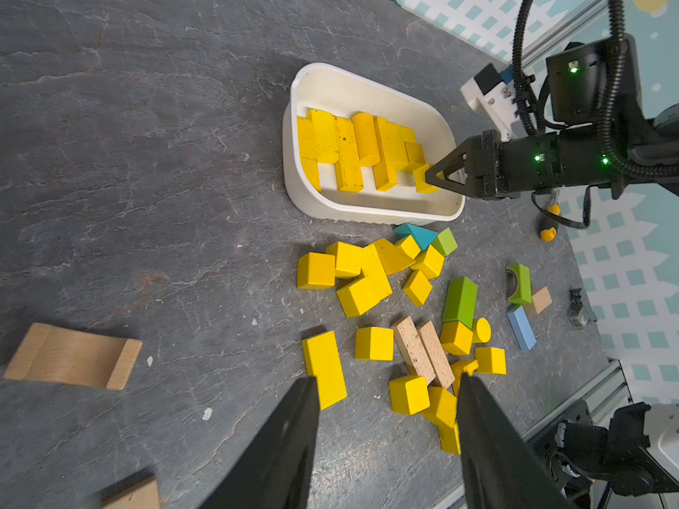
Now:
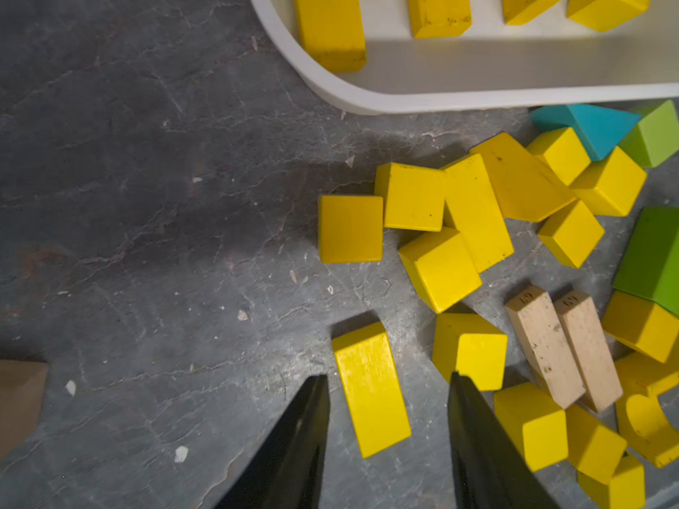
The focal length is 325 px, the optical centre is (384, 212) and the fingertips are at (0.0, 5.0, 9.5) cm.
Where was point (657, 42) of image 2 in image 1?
[437, 203]
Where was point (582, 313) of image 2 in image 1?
[428, 329]
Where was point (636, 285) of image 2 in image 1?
[450, 314]
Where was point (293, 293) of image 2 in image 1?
[282, 311]
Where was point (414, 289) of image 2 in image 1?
[344, 313]
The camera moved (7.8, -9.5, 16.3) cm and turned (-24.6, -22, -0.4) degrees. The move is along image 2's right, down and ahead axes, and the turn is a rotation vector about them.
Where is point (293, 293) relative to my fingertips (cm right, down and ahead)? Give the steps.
Same point in image 1: (282, 311)
Lens distortion: small
Corrected for the turn = (282, 311) rotated by (24.6, 22, 0.4) degrees = (413, 165)
Parallax in y = 165 - 293 = -128 px
Pixels from centre = 165 - 212 = -47 px
Depth = (focal length × move down - pixels from centre × move ahead) / parallax = (325 × (-9.5) - (-47) × 16.3) / (-128) = (-3087.5 - (-766.1)) / (-128) = -2321.4 / (-128) = 18.1 cm
Right of the camera ≈ -5.1 cm
Down from the camera ≈ 4.2 cm
From the fingertips = (right, down, depth) - fingertips = (-5.1, 4.2, 18.1) - (0.0, 5.0, 9.5) = (-5.1, -0.8, 8.6) cm
Is that point where the fingertips would close? no
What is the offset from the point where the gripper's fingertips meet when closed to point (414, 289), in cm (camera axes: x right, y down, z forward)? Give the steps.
Same point in image 1: (344, 313)
Lens distortion: small
Corrected for the turn = (344, 313) rotated by (24.6, 22, 0.4) degrees = (472, 169)
Parallax in y = 169 - 289 = -120 px
Pixels from centre = 169 - 212 = -43 px
Depth = (focal length × move down - pixels from centre × move ahead) / parallax = (325 × (-9.5) - (-43) × 16.3) / (-120) = (-3087.5 - (-700.9)) / (-120) = -2386.6 / (-120) = 19.9 cm
Right of the camera ≈ 1.8 cm
Down from the camera ≈ 4.4 cm
From the fingertips = (right, down, depth) - fingertips = (1.8, 4.4, 19.9) - (0.0, 5.0, 9.5) = (1.8, -0.6, 10.4) cm
Is that point where the fingertips would close? no
